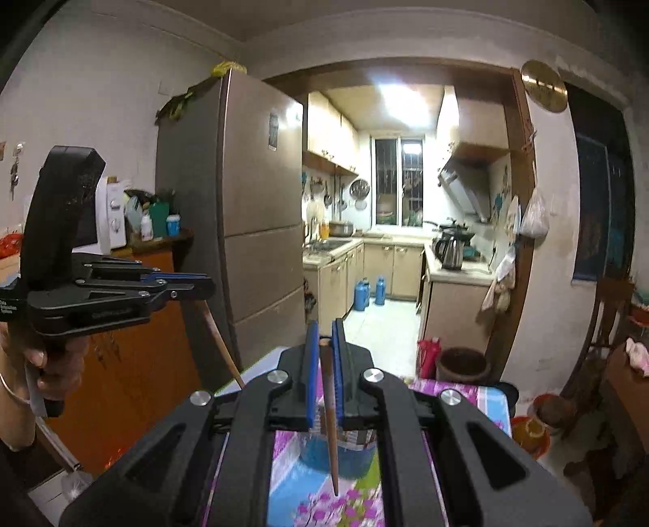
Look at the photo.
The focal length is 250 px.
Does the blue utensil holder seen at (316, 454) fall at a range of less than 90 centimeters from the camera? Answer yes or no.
Yes.
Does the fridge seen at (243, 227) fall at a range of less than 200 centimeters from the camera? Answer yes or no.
Yes.
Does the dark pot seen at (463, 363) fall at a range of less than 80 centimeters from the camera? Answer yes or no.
No.
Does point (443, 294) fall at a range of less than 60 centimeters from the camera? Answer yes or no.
No.
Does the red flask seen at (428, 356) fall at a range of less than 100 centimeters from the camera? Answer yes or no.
No.
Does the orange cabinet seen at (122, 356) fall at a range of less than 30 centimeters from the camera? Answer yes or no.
No.
